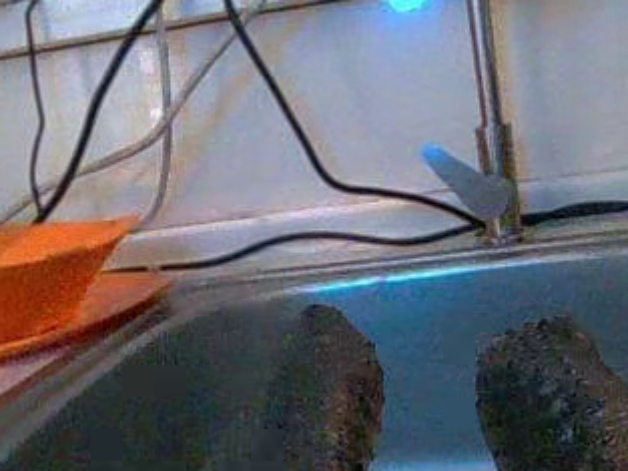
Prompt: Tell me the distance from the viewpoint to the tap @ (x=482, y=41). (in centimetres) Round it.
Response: Estimated at 56 centimeters.

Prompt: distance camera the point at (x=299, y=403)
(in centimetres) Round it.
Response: 8 centimeters, roughly.

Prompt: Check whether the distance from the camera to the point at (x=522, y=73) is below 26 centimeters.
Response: no

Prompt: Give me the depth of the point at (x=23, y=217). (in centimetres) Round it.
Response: About 71 centimeters from the camera.

